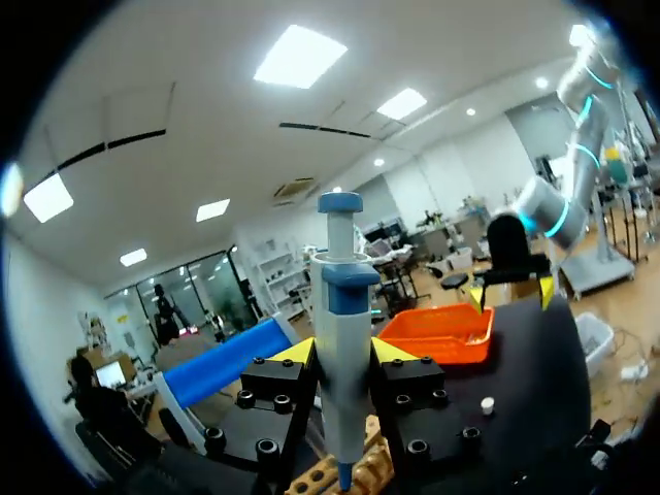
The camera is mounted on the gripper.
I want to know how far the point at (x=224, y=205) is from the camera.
3453 millimetres.
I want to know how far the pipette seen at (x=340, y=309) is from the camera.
79 millimetres.
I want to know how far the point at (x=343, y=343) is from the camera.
79 millimetres.
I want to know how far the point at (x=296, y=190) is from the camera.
4475 millimetres.
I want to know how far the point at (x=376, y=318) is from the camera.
2758 millimetres.
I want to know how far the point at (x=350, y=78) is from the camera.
1669 millimetres.
